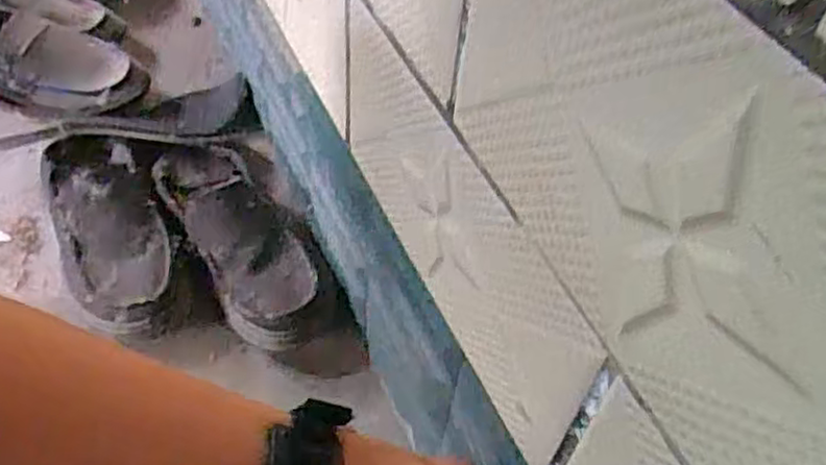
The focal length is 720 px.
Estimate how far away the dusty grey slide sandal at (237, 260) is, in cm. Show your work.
Edges: (188, 146), (297, 344)
True span ≈ 21.5 cm
Apparent span = √((297 − 188)² + (344 − 146)²) = 226 px
Distance = focal length × true span ÷ apparent span = 720 × 21.5 ÷ 226 = 68.5 cm
